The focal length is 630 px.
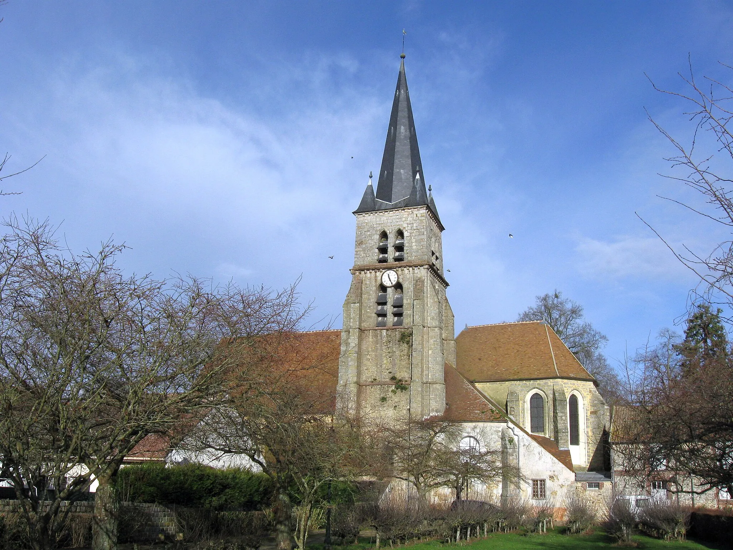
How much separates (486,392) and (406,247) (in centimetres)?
892

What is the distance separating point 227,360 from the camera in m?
8.13

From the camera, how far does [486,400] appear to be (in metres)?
29.2

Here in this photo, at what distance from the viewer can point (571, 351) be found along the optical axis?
38.0 m

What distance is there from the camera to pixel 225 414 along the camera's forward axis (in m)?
11.3

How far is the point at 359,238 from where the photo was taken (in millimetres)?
32406

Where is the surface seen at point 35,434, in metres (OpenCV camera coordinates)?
(-3.47, 1.67, 6.62)

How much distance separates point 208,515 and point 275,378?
619cm

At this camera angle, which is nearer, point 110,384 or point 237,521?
point 110,384

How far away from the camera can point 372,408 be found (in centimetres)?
2848

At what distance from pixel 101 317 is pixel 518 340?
29.6 meters

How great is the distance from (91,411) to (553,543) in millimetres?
17713

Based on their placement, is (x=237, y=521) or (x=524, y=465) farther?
(x=524, y=465)

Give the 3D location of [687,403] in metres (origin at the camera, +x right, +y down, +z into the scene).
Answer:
(7.49, 3.00, 14.73)

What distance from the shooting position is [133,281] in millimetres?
8555

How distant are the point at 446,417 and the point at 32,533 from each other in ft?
72.4

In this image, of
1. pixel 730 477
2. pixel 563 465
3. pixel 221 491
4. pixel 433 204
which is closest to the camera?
pixel 730 477

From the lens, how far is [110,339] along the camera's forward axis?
872 centimetres

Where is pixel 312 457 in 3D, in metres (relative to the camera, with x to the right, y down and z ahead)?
(-1.16, 3.95, 13.71)

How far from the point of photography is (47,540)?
5.93 m

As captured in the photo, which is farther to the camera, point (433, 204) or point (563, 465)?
point (433, 204)

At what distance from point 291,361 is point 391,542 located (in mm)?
6196

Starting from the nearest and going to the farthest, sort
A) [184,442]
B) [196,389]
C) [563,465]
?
[196,389] → [184,442] → [563,465]
